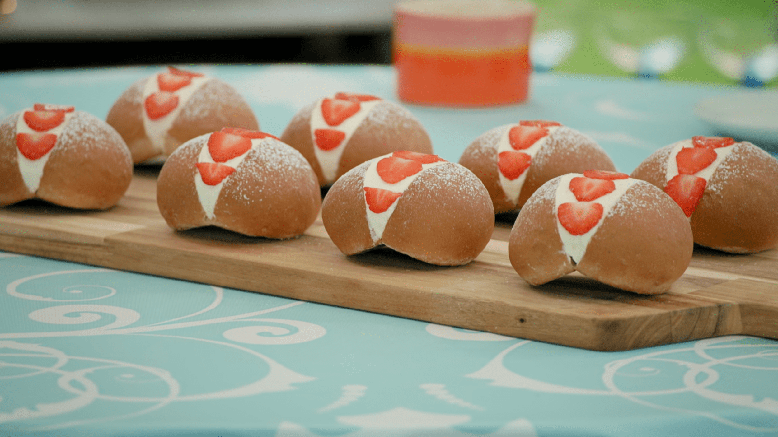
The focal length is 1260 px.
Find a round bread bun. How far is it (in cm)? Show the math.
Position in the image: (612, 242)
Edge pixels: (513, 228), (691, 242)
Span in the image = √((691 - 513)² + (242 - 228)²) = 179 px
Real span ≈ 9.0 cm
Depth = focal length · real span / span in the image = 1260 · 9.0 / 179 = 63.4 cm
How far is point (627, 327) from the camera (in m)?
0.607
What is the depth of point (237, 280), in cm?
67.8
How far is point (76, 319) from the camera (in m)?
0.629
